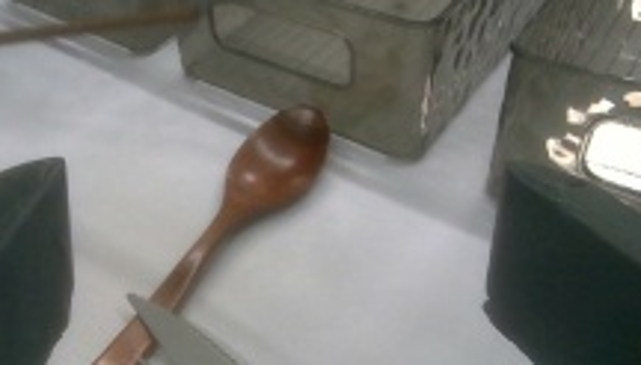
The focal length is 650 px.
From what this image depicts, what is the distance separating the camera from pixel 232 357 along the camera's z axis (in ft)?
0.79

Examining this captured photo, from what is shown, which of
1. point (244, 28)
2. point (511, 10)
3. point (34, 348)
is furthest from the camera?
point (511, 10)

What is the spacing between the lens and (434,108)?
305mm

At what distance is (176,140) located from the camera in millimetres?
331

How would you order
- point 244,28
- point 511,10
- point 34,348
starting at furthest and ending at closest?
point 511,10 > point 244,28 > point 34,348

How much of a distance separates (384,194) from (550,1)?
105 millimetres

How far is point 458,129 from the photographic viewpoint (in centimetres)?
33.5

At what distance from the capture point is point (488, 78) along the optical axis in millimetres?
362

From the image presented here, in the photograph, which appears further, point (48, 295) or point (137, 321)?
point (137, 321)

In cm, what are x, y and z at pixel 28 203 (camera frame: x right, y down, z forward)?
(-3.7, 0.3, 7.7)

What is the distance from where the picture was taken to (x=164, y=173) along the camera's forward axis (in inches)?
12.30

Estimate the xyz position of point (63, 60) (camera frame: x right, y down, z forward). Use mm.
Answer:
(-162, -77, 385)

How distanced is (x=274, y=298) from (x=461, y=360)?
0.238 ft

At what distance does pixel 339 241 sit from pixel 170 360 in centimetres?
9.0

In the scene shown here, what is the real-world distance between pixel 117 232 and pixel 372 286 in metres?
0.12

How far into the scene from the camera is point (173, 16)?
0.34 meters

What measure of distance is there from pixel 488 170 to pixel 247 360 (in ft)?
0.45

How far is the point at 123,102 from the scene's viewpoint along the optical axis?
0.35 meters

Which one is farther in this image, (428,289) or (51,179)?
(428,289)

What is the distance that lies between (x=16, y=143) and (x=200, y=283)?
0.473 feet

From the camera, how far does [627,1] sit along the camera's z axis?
419 mm

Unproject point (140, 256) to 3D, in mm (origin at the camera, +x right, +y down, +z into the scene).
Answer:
(-79, 32, 275)

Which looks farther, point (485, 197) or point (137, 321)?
point (485, 197)
